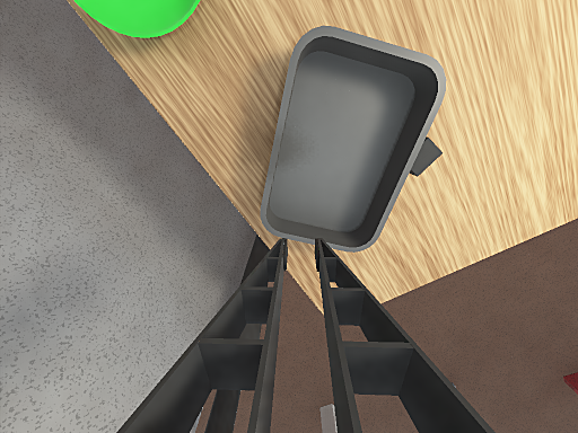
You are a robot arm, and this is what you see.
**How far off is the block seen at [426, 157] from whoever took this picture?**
279 mm

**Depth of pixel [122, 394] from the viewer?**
368 mm

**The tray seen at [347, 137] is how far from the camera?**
287 mm

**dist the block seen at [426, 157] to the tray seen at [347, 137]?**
107 mm

